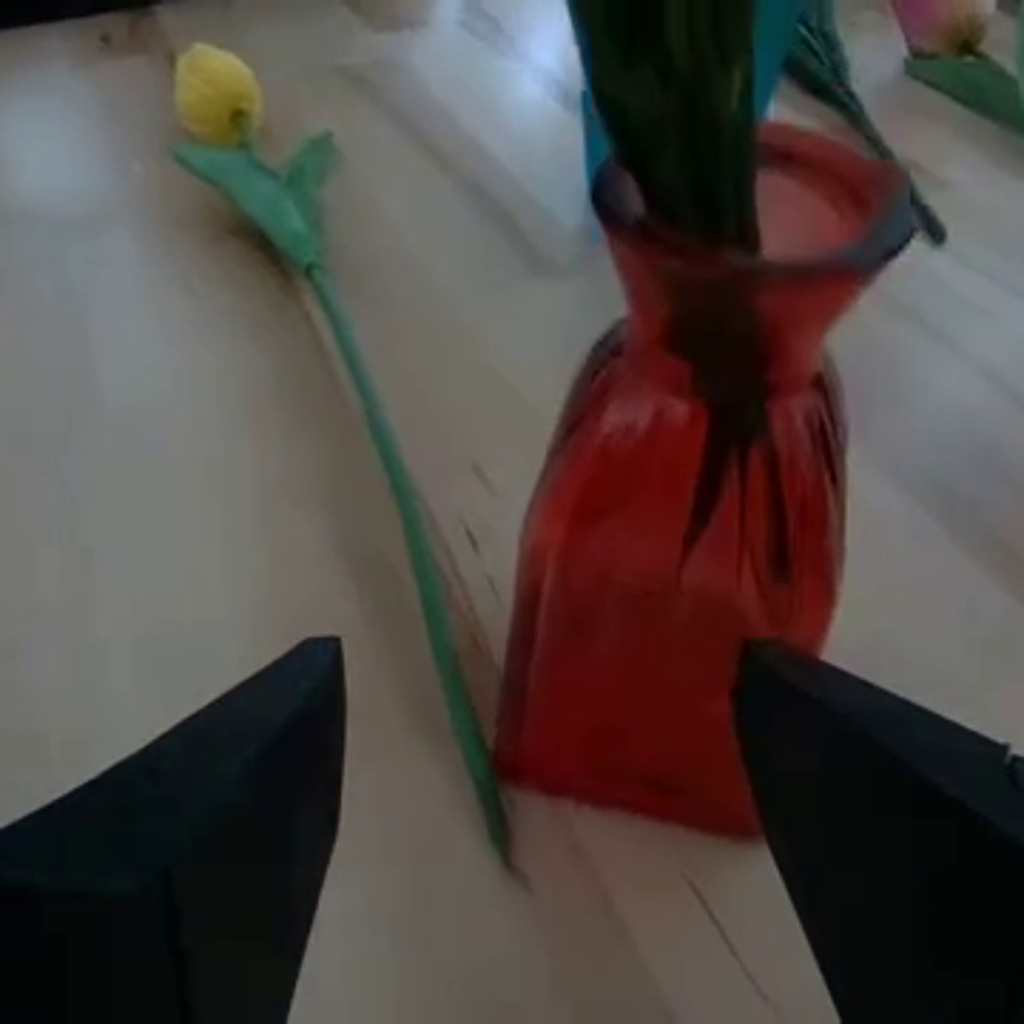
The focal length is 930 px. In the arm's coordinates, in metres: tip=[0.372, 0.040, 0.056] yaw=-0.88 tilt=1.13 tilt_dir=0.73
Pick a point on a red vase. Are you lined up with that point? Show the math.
Red vase: at (681, 573)
Spot straight below the gripper: (555, 902)
Error right in the image ≈ 0.019 m
Error up in the image ≈ 0.022 m
Image right, in the arm's axes = (cos(yaw), sin(yaw)) = (cos(-0.88), sin(-0.88)) = (0.637, -0.771)
Image up, in the arm's axes = (-sin(yaw), cos(yaw)) = (0.771, 0.637)
Move = error right × image right + error up × image up = 0.019 × (0.637, -0.771) + 0.022 × (0.771, 0.637) = (0.029, -0.001) m
Target = tip + move = (0.372, 0.040) + (0.029, -0.001) = (0.401, 0.039) m
Length of the move = √(0.029² + (-0.001)²) = 0.029 m
Lined up (within 0.02 m)? 0.029 ≥ 0.02, so no
